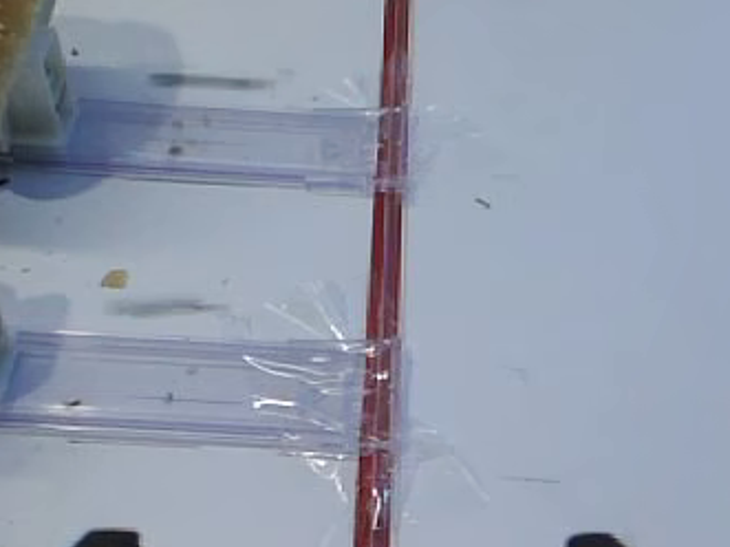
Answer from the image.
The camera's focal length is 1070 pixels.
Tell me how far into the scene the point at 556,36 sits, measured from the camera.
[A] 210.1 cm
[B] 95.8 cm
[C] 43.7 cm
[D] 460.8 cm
[C] 43.7 cm
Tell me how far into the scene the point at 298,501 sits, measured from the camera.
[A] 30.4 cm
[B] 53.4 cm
[A] 30.4 cm
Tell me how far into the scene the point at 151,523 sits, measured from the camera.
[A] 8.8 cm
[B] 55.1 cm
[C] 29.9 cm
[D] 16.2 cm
[C] 29.9 cm
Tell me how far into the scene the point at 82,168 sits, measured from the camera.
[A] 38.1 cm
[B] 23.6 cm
[A] 38.1 cm
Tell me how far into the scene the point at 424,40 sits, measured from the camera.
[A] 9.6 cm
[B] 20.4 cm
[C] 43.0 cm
[C] 43.0 cm
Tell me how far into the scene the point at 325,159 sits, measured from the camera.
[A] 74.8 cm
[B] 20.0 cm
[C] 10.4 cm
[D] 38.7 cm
[D] 38.7 cm
